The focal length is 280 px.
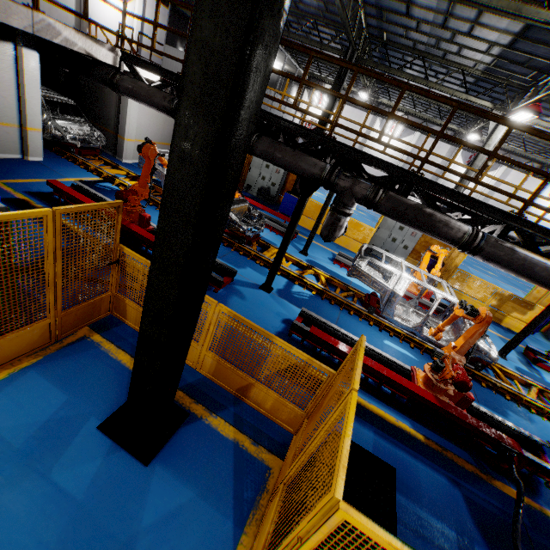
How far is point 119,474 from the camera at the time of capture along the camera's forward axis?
10.6ft

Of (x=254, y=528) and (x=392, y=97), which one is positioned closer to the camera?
(x=254, y=528)

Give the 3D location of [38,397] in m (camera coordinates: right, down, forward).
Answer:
(-3.11, 1.61, 3.62)

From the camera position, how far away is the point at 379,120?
2694 cm

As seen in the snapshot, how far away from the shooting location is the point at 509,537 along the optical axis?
4.30m

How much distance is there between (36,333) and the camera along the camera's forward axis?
3.98 meters

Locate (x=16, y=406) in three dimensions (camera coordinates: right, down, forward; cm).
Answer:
(-324, 165, 345)

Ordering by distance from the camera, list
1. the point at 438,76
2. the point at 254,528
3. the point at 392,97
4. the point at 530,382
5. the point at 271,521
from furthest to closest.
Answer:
1. the point at 392,97
2. the point at 438,76
3. the point at 530,382
4. the point at 254,528
5. the point at 271,521

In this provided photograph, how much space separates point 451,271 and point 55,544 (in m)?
15.0

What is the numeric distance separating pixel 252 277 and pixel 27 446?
230 inches

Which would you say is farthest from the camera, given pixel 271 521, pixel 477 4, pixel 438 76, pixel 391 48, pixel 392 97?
pixel 392 97

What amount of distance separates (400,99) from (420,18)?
8.69 meters

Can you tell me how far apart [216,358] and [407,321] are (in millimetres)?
6509

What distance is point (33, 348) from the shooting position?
13.3ft

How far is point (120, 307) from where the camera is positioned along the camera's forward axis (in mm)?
5059

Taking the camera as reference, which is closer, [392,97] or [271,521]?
[271,521]

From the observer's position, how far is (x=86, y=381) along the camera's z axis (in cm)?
401

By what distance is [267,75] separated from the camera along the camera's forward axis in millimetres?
1960

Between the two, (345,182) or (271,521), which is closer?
(271,521)

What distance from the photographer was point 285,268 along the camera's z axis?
9.01 metres

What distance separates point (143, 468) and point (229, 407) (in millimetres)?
1411

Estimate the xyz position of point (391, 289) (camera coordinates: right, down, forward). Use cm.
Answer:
(328, 40, 775)

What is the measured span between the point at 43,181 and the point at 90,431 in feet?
28.2
